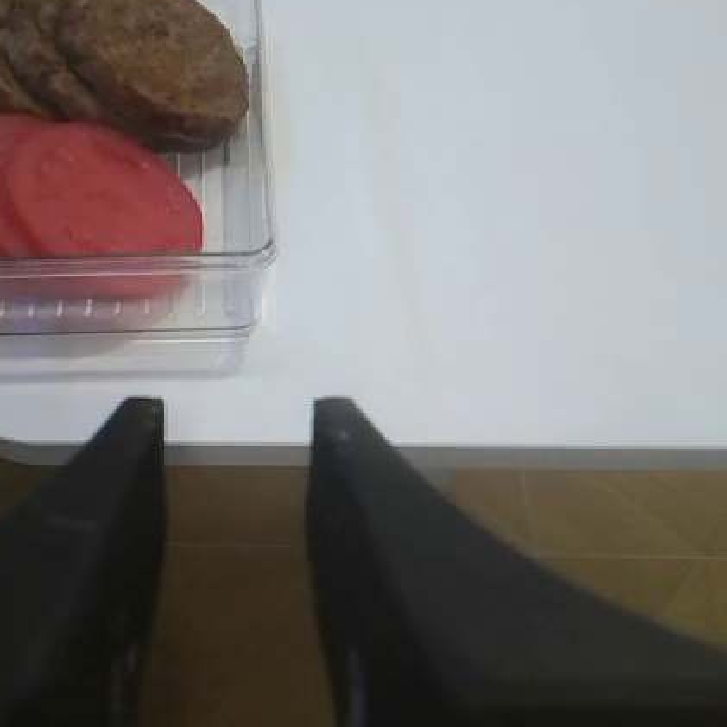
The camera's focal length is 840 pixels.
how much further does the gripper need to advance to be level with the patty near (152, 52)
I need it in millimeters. about 272 mm
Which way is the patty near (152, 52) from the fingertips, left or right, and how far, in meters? 0.035 m left
